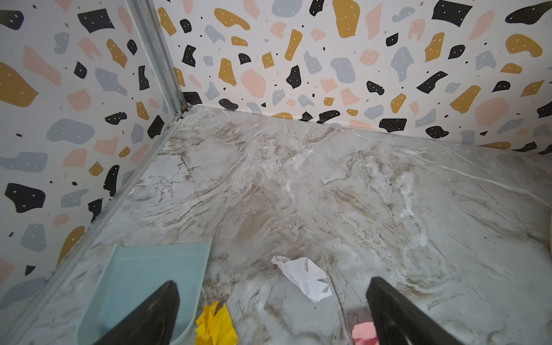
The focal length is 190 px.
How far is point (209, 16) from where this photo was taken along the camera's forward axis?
0.362 meters

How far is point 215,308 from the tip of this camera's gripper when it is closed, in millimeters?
164

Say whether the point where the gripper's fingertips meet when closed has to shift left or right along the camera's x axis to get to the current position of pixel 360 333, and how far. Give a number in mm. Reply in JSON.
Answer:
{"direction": "right", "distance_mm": 96}

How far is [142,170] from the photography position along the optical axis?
37.1 cm

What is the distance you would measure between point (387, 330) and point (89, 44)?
46.9cm

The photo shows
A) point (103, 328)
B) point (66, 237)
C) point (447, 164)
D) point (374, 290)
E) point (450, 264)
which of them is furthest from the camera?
point (447, 164)

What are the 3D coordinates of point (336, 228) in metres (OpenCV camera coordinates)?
(0.098, 0.067, 0.296)

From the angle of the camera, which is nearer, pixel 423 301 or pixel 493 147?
pixel 423 301

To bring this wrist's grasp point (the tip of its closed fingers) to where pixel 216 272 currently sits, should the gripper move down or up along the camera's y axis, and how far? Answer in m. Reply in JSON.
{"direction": "down", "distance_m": 0.060}

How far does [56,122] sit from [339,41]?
1.528ft

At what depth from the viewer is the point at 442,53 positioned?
1.135 ft

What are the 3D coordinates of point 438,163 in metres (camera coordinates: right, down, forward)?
(0.330, -0.035, 0.385)

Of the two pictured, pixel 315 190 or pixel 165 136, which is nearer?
pixel 315 190

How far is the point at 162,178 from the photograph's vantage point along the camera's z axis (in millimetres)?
342

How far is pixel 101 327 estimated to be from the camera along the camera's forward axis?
8.58 inches

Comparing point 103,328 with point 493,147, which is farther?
point 493,147

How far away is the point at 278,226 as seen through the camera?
0.295 meters

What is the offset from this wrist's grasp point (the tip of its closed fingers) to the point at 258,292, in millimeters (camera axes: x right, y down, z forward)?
(-16, 78, 148)

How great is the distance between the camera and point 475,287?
0.828 feet

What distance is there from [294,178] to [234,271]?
0.572 ft

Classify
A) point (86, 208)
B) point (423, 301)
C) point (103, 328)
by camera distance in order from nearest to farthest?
1. point (103, 328)
2. point (423, 301)
3. point (86, 208)

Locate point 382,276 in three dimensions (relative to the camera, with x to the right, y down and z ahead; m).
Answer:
(0.147, 0.117, 0.257)

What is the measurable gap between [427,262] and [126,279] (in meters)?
0.403

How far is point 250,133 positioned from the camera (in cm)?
42.1

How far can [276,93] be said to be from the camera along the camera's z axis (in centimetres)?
44.9

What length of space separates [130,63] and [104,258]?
0.327 metres

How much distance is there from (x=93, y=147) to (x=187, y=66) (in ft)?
0.802
